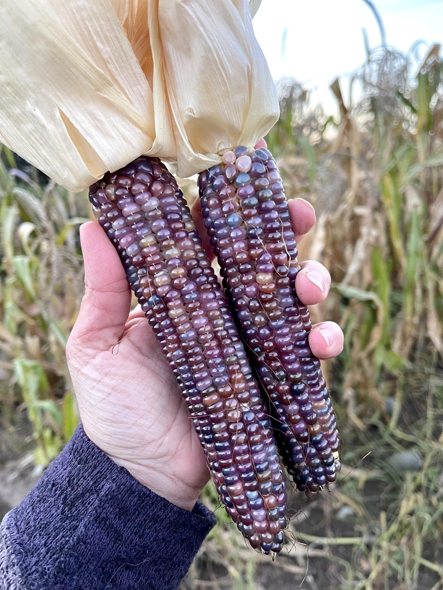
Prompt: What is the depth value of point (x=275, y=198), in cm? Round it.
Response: about 23 cm

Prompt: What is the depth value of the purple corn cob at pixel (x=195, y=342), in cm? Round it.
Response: about 23 cm

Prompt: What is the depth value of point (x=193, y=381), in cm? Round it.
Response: about 23 cm

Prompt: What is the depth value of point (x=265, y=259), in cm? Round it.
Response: about 23 cm

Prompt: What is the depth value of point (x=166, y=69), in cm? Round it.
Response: about 23 cm

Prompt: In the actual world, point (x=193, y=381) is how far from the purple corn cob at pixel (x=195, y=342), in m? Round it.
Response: about 0.02 m

